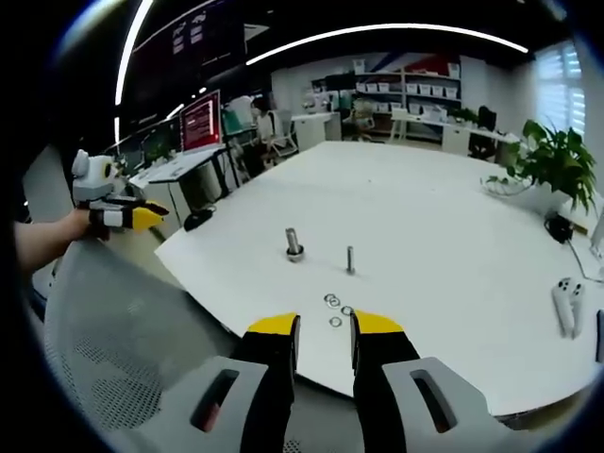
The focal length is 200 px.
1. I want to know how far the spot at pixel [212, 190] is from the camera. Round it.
2.19 m.
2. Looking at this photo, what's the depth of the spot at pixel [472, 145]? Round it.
2.51 m.
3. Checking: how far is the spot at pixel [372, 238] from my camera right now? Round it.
0.42 m.
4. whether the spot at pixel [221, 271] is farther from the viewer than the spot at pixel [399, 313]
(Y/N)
Y.
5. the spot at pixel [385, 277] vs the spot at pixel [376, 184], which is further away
The spot at pixel [376, 184].
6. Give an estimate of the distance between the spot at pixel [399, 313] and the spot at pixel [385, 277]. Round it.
0.08 m.
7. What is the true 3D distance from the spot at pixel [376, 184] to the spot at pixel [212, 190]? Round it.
2.16 m.
